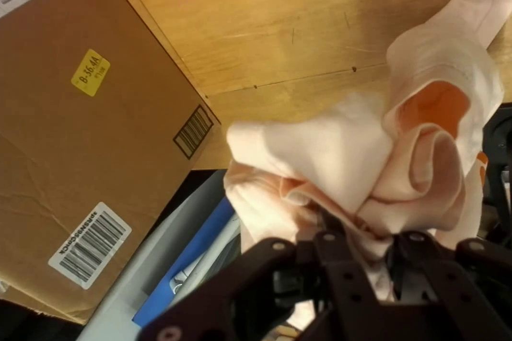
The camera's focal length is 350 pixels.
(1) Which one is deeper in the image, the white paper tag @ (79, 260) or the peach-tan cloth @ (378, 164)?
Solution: The white paper tag is the more distant one.
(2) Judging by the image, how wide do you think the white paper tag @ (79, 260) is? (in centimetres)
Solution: That'd be about 5.0cm.
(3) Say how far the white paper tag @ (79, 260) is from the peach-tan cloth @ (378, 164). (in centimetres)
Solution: Somewhere around 34.8cm.
